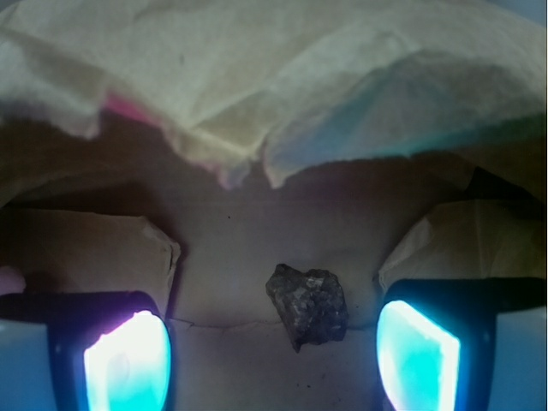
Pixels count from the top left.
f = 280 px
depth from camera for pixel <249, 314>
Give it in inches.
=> about 5 inches
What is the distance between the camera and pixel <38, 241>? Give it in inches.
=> about 6 inches
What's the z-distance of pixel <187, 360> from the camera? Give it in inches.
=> about 5 inches
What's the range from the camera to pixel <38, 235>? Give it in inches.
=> about 6 inches
